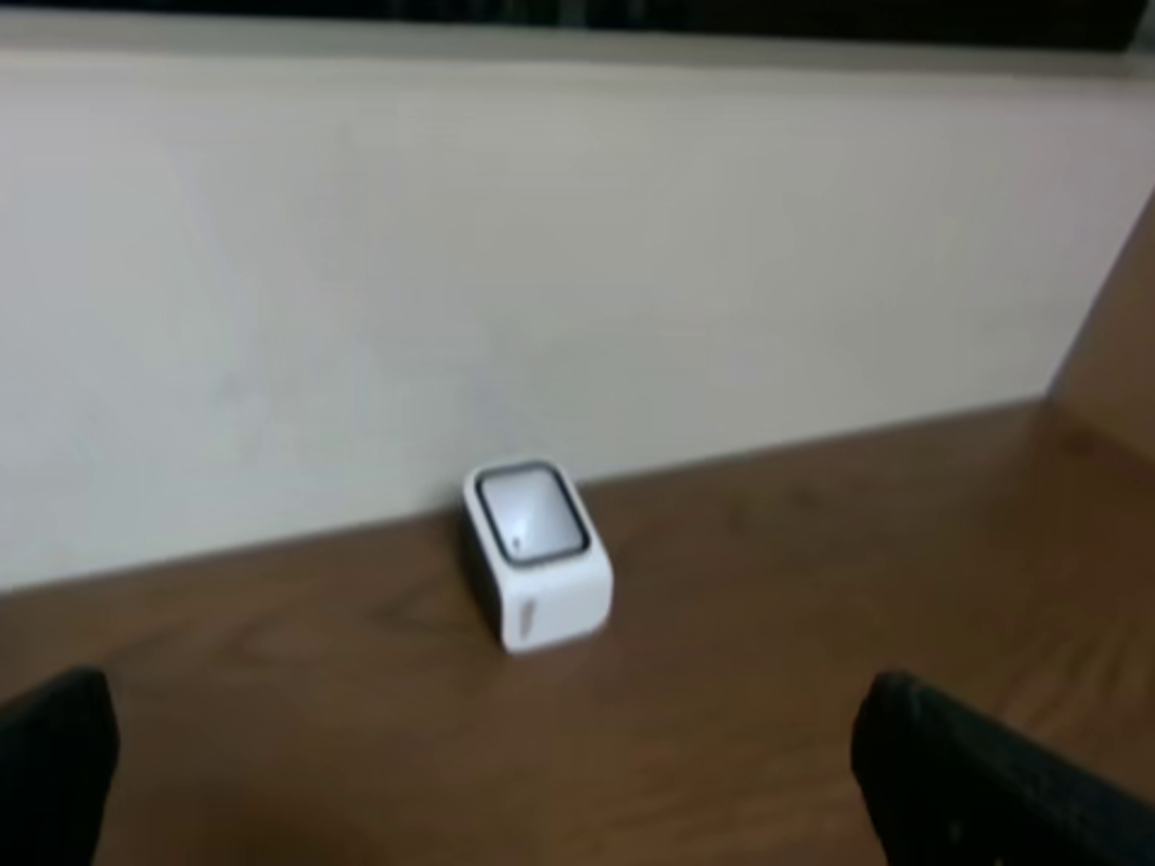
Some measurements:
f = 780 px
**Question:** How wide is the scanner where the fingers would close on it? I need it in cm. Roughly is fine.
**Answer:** 9 cm

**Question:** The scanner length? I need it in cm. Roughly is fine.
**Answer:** 14 cm

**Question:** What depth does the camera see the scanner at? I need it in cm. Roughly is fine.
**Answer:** 56 cm

